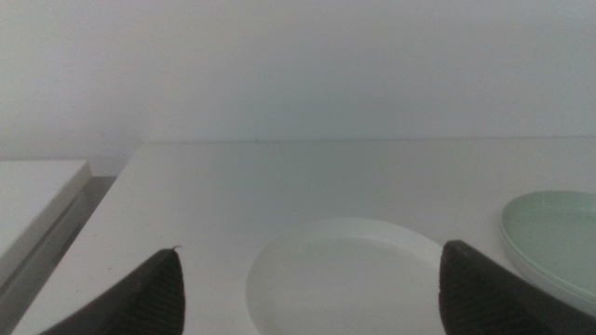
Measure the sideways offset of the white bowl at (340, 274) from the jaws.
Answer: Right: 0.035 meters
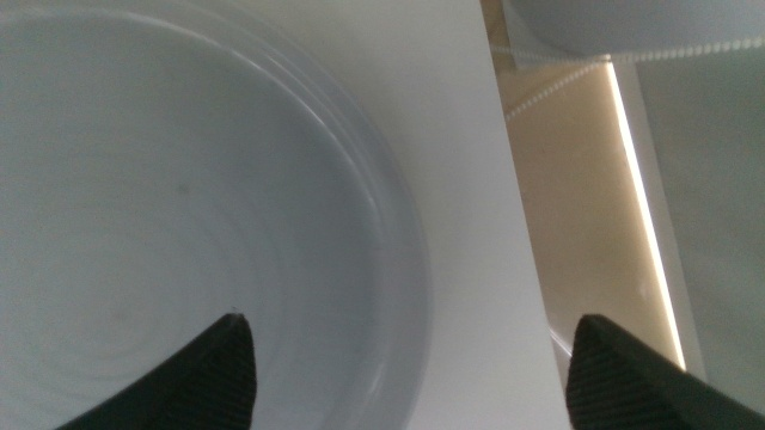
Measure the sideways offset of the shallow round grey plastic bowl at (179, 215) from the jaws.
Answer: Left: 0.068 meters
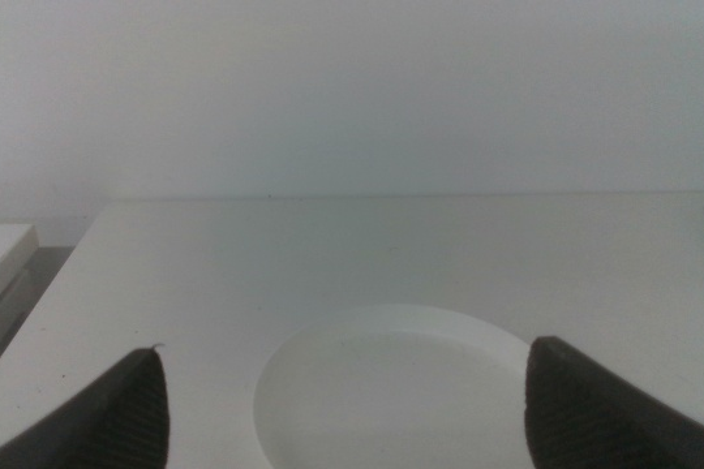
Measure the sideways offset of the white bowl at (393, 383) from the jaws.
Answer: Right: 0.039 meters
